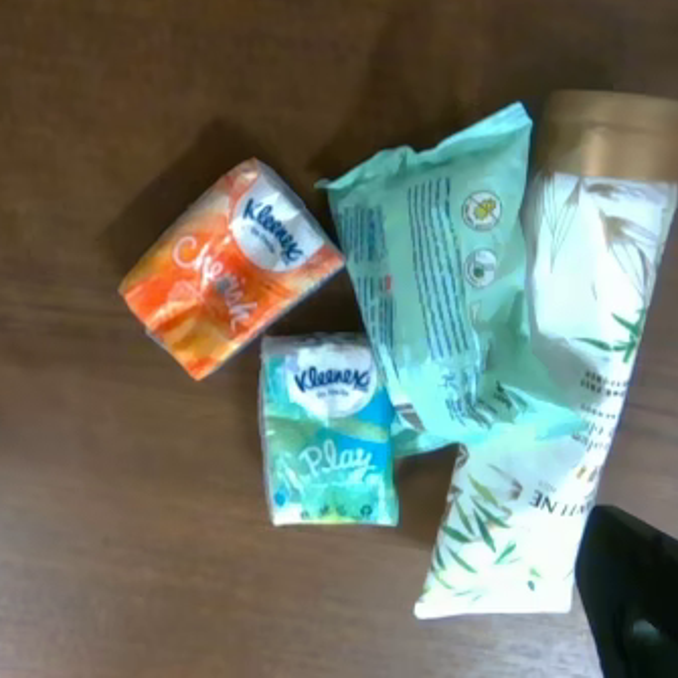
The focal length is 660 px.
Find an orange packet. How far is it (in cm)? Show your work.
Location: (245, 253)
Endpoints: (148, 329), (303, 205)
Size in pixels = √((303 - 148)² + (329 - 205)²) = 198 px
True size ≈ 7.7 cm
Distance from the camera = focal length × true size / size in pixels = 660 × 7.7 / 198 = 25.7 cm
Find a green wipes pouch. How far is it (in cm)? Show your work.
Location: (326, 407)
Endpoints: (324, 334), (332, 522)
Size in pixels = √((332 - 324)² + (522 - 334)²) = 188 px
True size ≈ 7.6 cm
Distance from the camera = focal length × true size / size in pixels = 660 × 7.6 / 188 = 26.7 cm
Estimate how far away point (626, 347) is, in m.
0.222
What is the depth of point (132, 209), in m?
0.275
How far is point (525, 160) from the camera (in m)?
0.221
